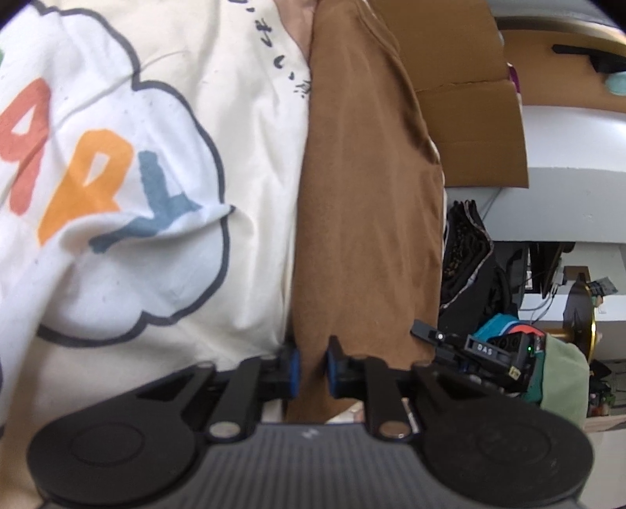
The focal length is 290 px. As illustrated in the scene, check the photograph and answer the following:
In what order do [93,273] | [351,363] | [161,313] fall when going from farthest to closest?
[351,363]
[161,313]
[93,273]

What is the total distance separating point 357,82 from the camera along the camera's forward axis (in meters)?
0.198

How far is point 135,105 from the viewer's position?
79 mm

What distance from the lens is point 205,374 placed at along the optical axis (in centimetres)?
8.8

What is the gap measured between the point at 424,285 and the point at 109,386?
331 mm

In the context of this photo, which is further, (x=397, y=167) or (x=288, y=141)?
(x=397, y=167)

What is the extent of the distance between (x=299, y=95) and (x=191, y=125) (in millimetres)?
82

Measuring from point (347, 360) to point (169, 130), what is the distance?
0.118m

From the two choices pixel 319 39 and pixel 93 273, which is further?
pixel 319 39

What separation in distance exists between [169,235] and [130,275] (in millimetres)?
19

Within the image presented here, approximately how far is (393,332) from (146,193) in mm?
216

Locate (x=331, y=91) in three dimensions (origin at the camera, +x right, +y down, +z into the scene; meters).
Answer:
(0.014, -0.124, 0.166)

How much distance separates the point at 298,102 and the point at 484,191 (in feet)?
1.992

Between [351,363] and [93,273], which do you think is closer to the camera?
[93,273]

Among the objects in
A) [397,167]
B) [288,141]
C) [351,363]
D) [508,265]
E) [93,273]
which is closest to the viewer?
[93,273]

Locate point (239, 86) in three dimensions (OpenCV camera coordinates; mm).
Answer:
(-36, -94, 120)

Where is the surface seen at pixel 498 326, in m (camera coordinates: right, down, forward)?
(0.477, 0.137, 0.604)

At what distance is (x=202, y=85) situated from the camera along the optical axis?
0.103 m

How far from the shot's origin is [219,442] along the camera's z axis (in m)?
0.055

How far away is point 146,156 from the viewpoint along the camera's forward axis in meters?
0.084

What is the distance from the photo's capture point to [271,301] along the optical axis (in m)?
0.129

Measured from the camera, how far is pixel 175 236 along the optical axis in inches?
3.60

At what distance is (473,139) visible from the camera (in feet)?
1.581
